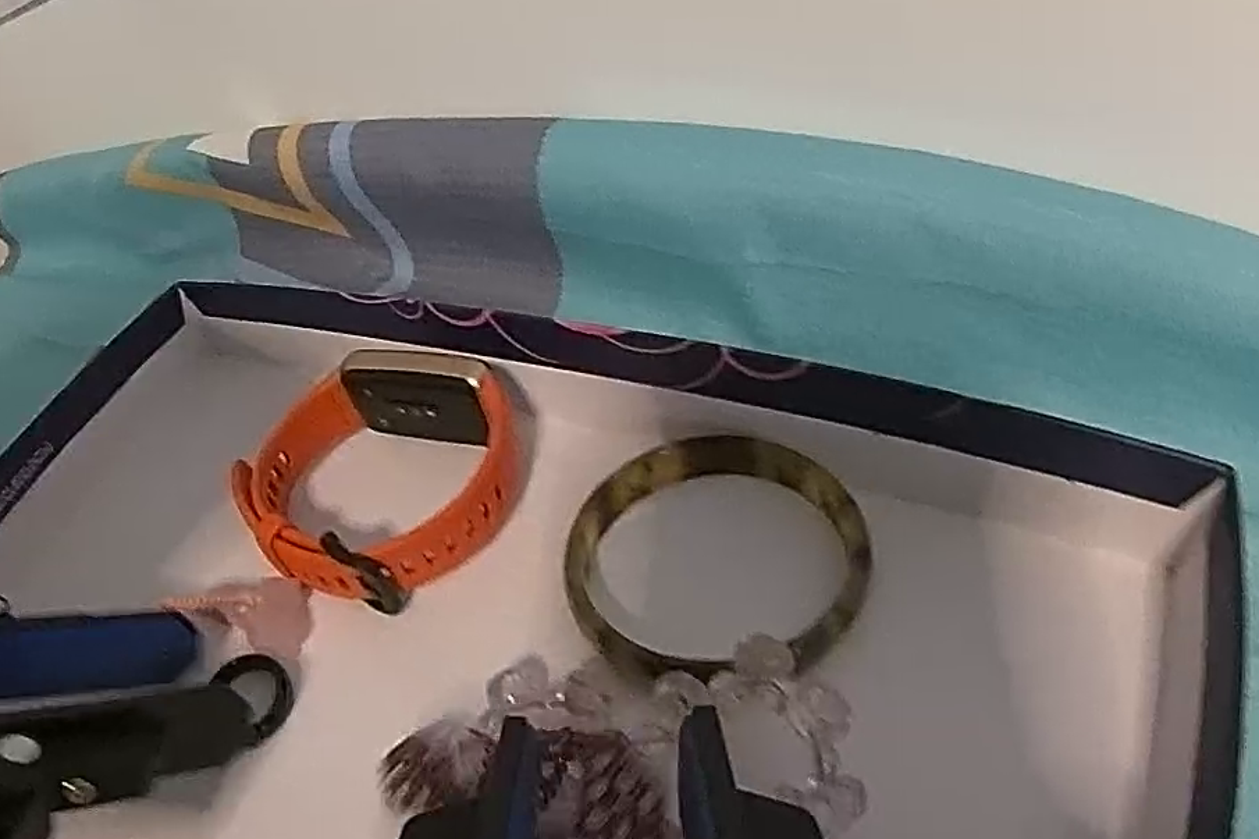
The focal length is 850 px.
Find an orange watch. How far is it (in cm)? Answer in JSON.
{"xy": [393, 394], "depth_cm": 20.5}
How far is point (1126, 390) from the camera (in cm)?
18.7
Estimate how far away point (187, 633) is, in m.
0.170
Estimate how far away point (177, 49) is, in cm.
29.4
